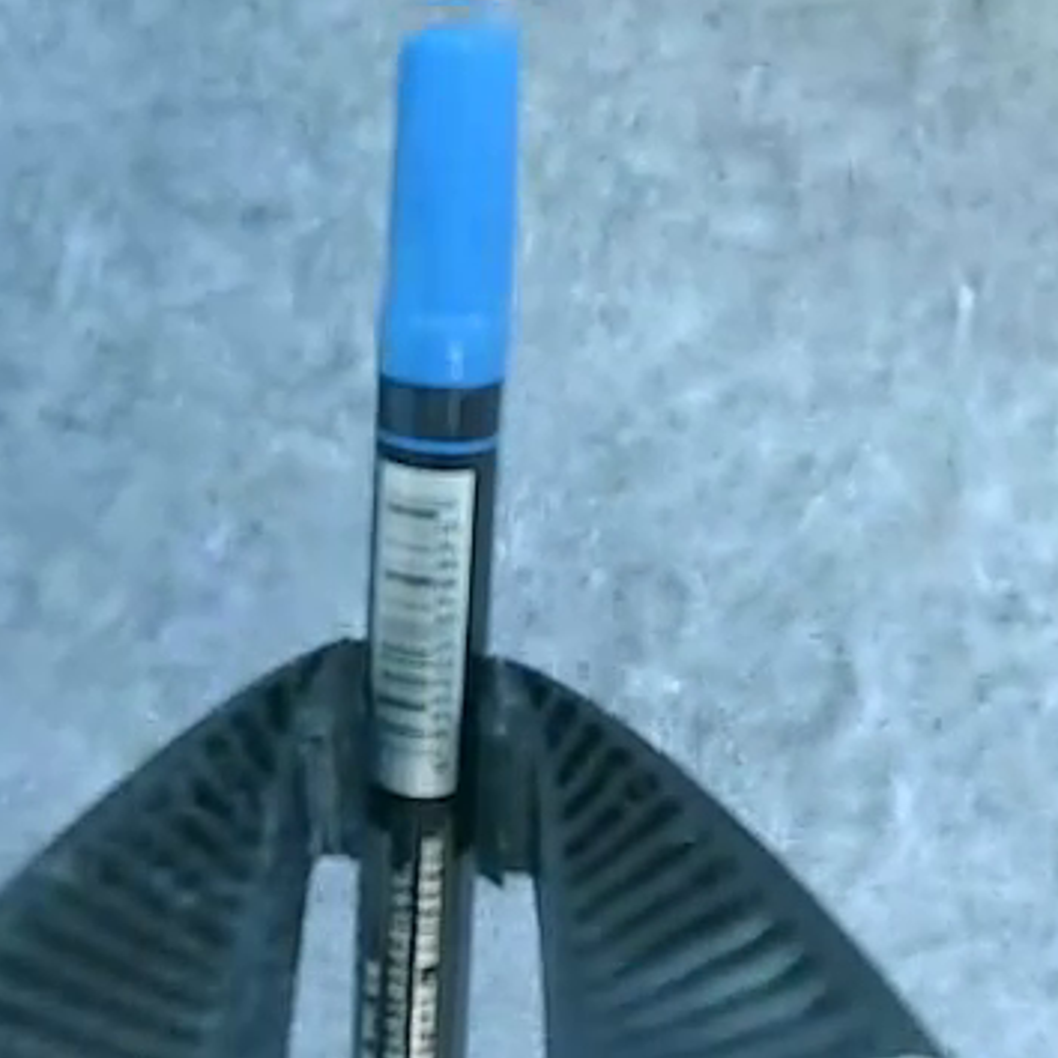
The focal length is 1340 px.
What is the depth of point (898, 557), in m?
0.197
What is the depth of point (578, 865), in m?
0.101
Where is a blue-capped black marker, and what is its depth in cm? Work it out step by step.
Location: (458, 76)
Endpoints: (371, 578), (487, 585)
Apparent size = sqrt((487 - 371)**2 + (585 - 578)**2) = 116 px
Real size ~ 1.0 cm
Depth = focal length * real size / apparent size = 1340 * 1.0 / 116 = 11.6 cm
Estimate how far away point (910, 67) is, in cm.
19.2
